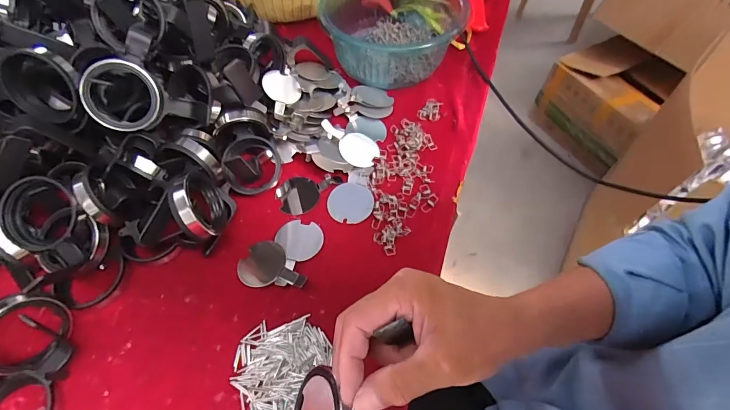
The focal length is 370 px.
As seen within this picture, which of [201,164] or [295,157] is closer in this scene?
[201,164]

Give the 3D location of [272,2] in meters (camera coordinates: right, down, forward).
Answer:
(-0.152, -0.332, 0.598)

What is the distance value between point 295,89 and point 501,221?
3.262 feet

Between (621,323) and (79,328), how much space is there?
19.65 inches

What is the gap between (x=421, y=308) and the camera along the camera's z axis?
23.3 centimetres

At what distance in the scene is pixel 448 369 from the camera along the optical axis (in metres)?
0.218

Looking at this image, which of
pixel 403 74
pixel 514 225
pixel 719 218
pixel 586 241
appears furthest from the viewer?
pixel 514 225

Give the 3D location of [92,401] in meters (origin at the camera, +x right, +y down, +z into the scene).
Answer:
(-0.256, 0.184, 0.337)

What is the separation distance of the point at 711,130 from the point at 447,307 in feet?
3.697

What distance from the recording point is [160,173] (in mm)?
408

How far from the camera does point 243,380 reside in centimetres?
34.6

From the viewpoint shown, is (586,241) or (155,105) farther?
(586,241)

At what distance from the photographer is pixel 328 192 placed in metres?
0.467

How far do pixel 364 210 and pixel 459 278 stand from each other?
0.795m

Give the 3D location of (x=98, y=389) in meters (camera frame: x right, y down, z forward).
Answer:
(-0.253, 0.175, 0.342)

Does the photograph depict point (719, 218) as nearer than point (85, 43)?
Yes

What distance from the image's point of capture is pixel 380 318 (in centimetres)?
23.2

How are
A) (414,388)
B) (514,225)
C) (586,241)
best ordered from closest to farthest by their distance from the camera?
(414,388), (586,241), (514,225)

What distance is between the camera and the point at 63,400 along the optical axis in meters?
0.340

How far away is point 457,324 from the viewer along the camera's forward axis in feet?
0.749

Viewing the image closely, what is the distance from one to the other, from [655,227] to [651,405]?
0.487 ft

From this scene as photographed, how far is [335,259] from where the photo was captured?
1.350 feet

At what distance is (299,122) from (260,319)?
0.823 feet
